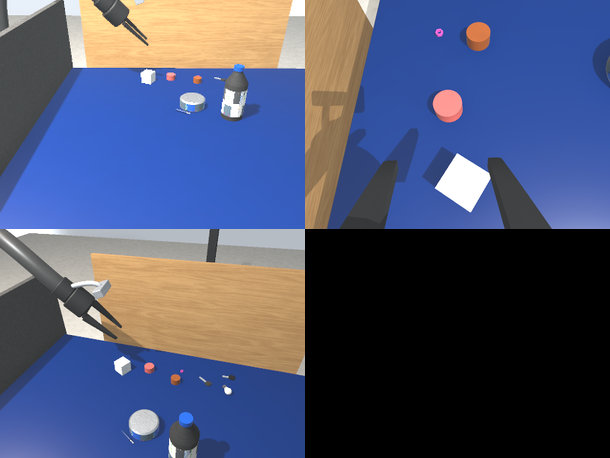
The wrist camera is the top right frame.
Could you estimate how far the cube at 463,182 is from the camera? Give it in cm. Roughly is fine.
26 cm

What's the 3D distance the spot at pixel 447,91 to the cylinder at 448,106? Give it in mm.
20 mm

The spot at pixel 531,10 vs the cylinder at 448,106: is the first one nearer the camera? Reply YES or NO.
NO

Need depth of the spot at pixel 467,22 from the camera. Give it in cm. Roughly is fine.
38 cm

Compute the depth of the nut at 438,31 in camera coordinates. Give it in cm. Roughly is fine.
37 cm

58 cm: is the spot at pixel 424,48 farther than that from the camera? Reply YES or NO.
NO

